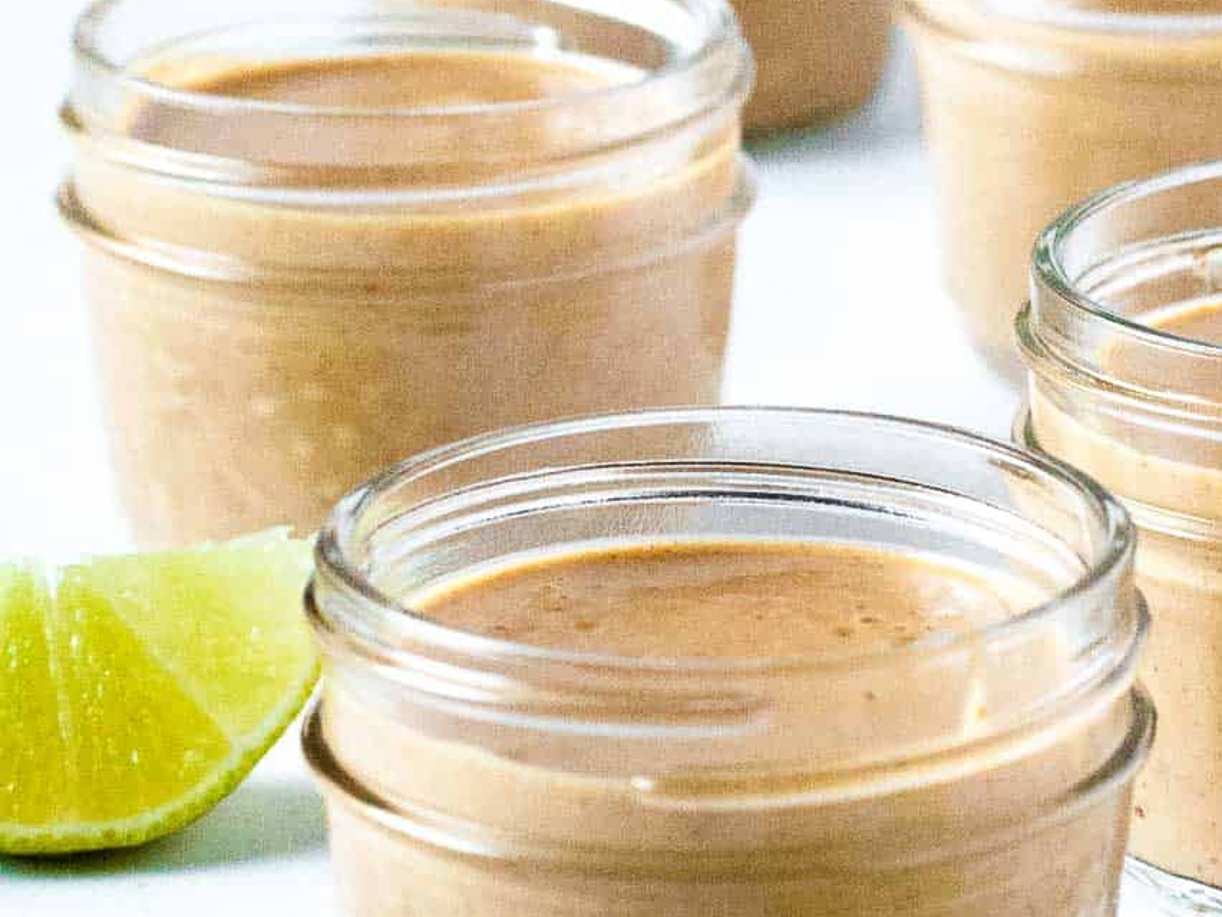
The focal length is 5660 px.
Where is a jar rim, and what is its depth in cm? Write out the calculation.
Position in the image: (699, 475)
Opposite edges: (317, 553), (1126, 521)
Size in pixels = √((1126 - 317)² + (553 - 521)²) = 810 px
Physical size ≈ 6.8 cm
Distance = focal length · physical size / size in pixels = 5660 · 6.8 / 810 = 47.5 cm
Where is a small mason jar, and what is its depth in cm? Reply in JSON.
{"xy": [726, 838], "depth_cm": 43.8}
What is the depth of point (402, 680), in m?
0.45
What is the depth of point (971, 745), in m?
0.45
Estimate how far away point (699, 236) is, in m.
0.59
